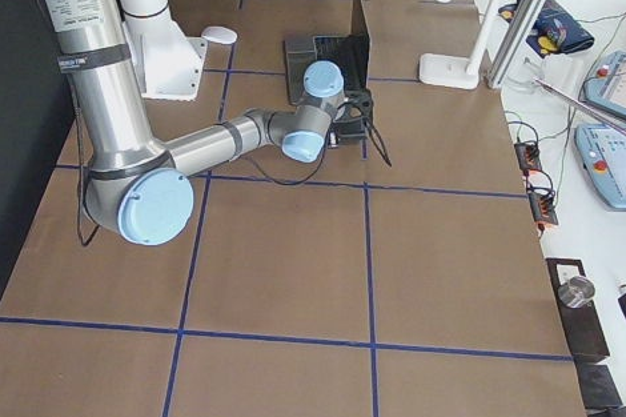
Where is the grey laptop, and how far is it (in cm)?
(350, 52), 151.8 cm
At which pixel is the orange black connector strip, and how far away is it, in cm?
(544, 204), 128.3 cm
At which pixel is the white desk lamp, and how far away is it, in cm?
(437, 71), 145.1 cm
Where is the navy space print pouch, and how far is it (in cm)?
(552, 32), 172.4 cm
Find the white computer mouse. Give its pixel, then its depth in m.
(223, 35), 1.545 m
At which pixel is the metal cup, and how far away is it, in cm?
(578, 291), 108.9 cm
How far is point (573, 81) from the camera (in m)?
1.587
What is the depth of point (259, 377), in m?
0.971
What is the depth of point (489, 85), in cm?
143.3
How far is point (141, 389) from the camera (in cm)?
95.9
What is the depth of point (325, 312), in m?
1.050
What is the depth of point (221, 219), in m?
1.184
